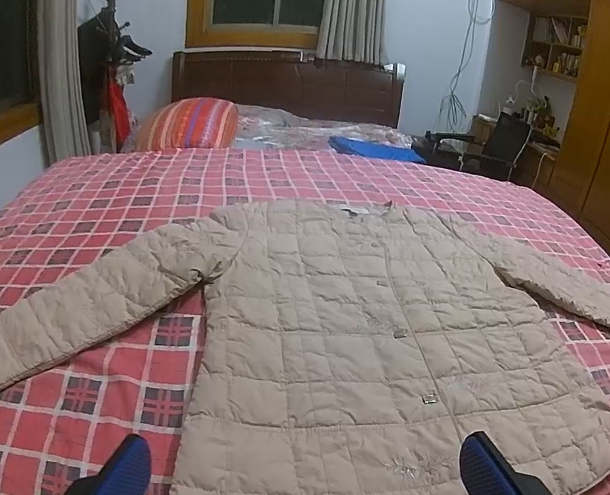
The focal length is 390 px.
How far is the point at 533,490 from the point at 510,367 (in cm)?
37.7

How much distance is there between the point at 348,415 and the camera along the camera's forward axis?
12.48 inches

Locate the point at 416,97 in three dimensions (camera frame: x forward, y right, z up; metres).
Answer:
(2.918, 0.906, 1.283)

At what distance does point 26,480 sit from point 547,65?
3.55 metres

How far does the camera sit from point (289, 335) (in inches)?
15.70

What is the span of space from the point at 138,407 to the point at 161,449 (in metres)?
0.06

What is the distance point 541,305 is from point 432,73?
285.0cm

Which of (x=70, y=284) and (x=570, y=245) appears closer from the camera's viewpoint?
(x=70, y=284)

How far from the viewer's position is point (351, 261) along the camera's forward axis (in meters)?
0.55

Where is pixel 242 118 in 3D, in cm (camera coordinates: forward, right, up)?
(254.3, -42.6, 91.4)

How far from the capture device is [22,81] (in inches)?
59.21

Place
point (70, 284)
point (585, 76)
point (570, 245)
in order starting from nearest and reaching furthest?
point (70, 284), point (570, 245), point (585, 76)

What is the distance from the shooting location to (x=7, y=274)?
0.47 meters

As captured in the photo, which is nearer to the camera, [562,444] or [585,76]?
[562,444]

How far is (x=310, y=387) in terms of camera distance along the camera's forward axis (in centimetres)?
34.3

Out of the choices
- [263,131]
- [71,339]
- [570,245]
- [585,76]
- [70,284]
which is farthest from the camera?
[263,131]

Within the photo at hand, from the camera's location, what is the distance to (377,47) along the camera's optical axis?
265.6cm

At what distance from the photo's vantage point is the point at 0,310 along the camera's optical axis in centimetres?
39.8

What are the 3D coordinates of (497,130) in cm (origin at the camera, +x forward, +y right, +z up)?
(244.3, 137.0, 90.6)

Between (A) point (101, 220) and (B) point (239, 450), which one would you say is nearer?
(B) point (239, 450)

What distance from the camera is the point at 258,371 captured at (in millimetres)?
352

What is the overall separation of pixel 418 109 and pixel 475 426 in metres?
3.07

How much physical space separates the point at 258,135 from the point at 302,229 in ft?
6.26
